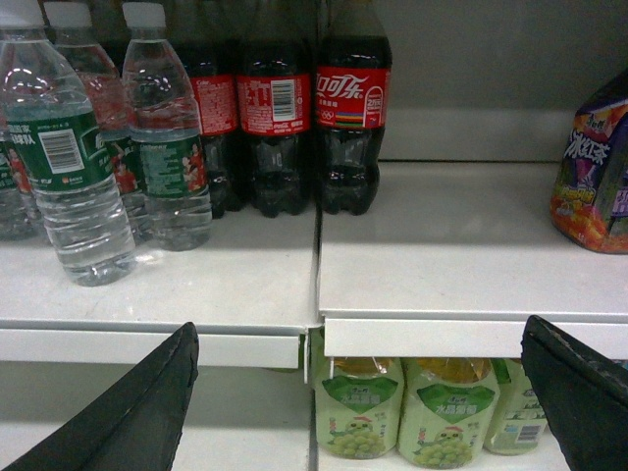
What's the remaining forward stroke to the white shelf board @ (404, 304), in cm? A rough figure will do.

18 cm ahead.

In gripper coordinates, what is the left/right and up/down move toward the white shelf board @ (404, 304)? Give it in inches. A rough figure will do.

It's 2 in to the right and 5 in down in the gripper's frame.

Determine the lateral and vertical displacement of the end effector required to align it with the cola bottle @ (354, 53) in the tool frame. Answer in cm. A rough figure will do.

To center the cola bottle @ (354, 53) on the tool axis, the gripper moves 2 cm to the right and 4 cm up.

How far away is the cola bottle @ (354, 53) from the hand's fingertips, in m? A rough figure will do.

The gap is 0.35 m.

